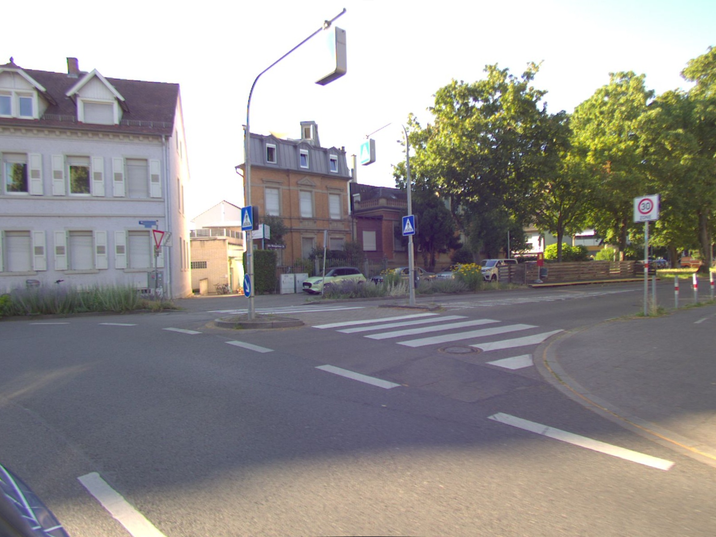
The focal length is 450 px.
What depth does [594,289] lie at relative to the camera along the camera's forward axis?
71.5 ft

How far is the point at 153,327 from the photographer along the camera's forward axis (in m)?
11.4

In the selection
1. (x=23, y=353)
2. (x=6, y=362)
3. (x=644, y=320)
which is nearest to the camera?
(x=6, y=362)

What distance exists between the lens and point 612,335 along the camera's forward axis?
8791 mm

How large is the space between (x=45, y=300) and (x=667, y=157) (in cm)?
3585

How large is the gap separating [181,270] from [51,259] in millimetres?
7587

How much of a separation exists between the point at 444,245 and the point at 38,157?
2575 centimetres

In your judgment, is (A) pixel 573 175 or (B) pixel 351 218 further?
(B) pixel 351 218

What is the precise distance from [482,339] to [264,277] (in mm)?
18334

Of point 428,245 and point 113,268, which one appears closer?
point 113,268

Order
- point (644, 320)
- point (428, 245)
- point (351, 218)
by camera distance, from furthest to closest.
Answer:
1. point (428, 245)
2. point (351, 218)
3. point (644, 320)

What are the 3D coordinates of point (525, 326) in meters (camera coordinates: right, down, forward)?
(3.91, 1.33, 10.32)

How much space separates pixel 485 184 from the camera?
975 inches

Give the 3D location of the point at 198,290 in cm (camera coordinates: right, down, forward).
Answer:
(-1473, 194, 4195)

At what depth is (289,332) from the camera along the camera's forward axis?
32.8 ft

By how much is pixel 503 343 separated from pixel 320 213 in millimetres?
24969

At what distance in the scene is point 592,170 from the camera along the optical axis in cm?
2613

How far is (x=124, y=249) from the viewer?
75.1 feet

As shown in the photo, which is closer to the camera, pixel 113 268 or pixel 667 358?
pixel 667 358

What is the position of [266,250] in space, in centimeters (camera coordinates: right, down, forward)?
(-588, -114, 2913)

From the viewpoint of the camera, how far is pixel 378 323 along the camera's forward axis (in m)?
11.2

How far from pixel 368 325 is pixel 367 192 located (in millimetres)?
31815

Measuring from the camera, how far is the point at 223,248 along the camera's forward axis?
47571 millimetres
